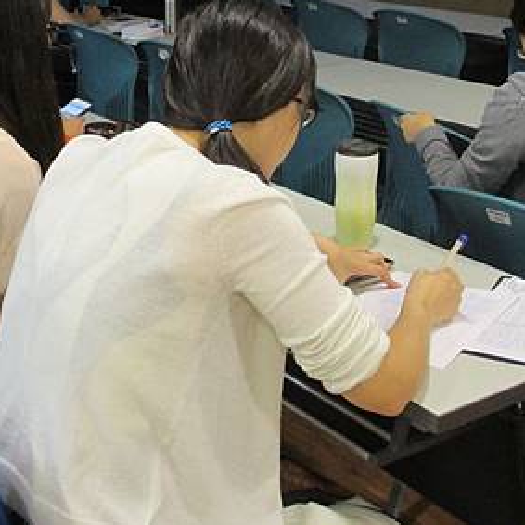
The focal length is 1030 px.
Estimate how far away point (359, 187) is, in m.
1.989
